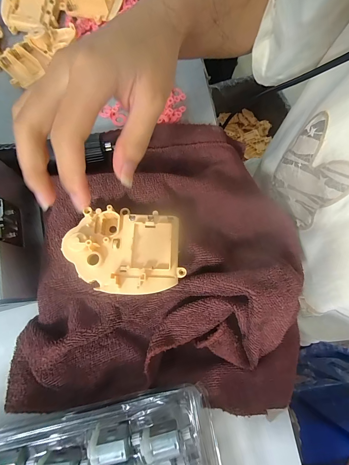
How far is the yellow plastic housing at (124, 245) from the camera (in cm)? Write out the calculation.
Endpoints: (61, 249), (178, 249)
Physical size ≈ 9.9 cm
Size in the image = 178 − 61 = 117 px
Focal length ≈ 230 px
Distance from the camera = focal length × physical size ÷ size in the image = 230 × 9.9 ÷ 117 = 19.5 cm
